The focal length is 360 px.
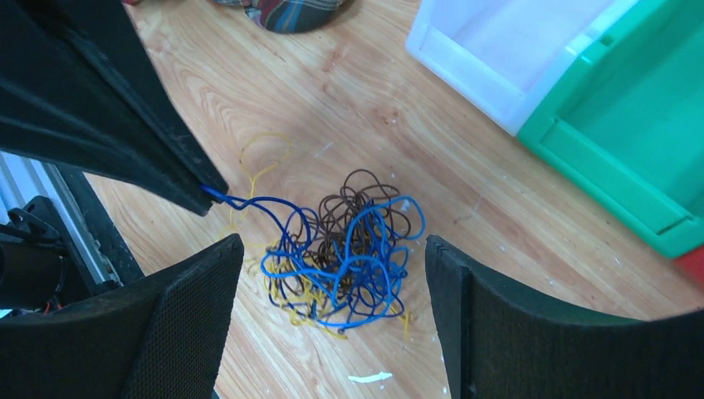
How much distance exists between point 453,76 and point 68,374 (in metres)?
0.286

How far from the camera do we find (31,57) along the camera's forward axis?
84 millimetres

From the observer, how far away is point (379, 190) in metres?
0.308

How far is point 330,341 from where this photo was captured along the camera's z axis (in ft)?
0.937

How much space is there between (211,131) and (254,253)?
14.3 cm

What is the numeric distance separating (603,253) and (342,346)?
203mm

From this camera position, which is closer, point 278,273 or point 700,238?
point 700,238

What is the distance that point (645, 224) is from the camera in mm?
219

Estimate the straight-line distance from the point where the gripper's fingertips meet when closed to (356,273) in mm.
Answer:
141

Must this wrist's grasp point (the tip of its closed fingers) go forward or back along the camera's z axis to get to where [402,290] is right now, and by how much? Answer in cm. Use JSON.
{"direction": "forward", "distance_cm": 13.2}

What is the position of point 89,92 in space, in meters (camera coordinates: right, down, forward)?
(-0.070, -0.028, 0.095)

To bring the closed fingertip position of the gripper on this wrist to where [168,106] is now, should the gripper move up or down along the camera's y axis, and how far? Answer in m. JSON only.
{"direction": "up", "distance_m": 0.048}

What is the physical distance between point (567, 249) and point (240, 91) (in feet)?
1.101

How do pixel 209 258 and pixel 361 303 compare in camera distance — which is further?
pixel 361 303

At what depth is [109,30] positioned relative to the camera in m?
0.095

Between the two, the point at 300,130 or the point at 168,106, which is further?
the point at 300,130

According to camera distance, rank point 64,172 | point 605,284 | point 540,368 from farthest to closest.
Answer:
point 64,172, point 605,284, point 540,368

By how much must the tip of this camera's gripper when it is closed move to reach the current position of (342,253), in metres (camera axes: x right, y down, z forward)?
(0.001, 0.026, 0.140)

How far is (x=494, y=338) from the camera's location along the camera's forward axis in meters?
0.079

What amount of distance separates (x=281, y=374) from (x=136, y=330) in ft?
0.804

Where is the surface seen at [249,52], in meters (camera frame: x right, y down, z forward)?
(-0.109, -0.159, 0.390)

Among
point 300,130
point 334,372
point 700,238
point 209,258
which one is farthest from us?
point 300,130

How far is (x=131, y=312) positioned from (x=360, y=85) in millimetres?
304

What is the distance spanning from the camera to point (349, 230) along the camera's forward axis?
0.284 m

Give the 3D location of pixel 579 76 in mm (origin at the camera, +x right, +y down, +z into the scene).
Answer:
(141, -74, 216)

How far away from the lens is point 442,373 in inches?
10.15

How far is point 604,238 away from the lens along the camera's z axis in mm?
253
